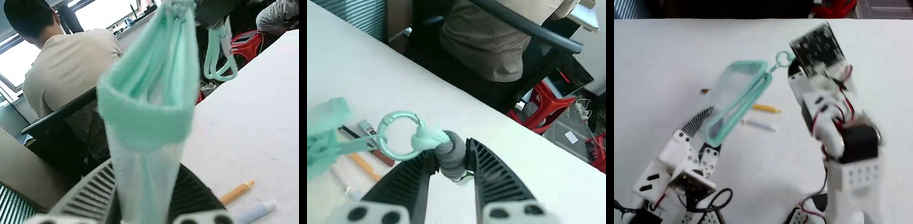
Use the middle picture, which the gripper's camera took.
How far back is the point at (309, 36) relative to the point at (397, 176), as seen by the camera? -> 36.6 cm
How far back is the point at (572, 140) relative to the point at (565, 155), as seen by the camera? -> 114.6 cm
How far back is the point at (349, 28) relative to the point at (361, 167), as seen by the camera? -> 17.7 cm
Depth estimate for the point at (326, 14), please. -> 51.8 cm
